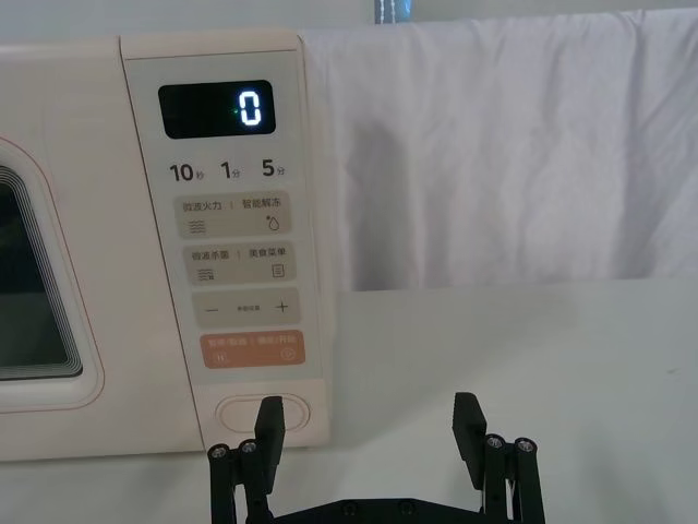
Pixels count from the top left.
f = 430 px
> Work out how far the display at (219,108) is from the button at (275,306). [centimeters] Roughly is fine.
10 centimeters
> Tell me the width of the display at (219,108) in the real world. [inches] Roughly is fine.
1 inch
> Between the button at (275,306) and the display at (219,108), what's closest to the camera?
The display
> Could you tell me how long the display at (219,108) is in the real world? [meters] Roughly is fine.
0.05 meters
